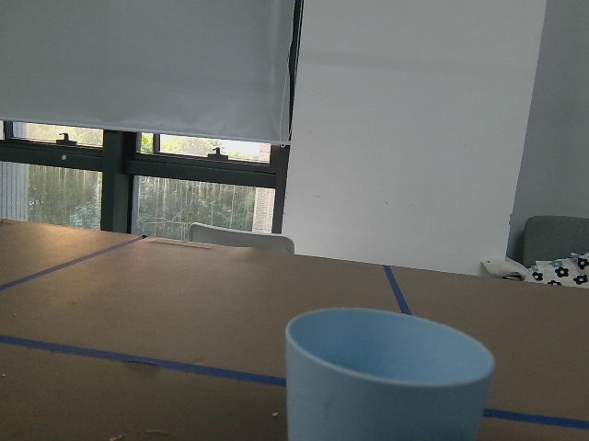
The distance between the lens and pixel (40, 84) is 79 in.
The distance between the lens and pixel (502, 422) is 11 in.
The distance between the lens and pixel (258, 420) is 10 in.
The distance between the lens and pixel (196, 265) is 22 in.
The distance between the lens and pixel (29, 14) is 78 in.
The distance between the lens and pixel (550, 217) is 73 in.
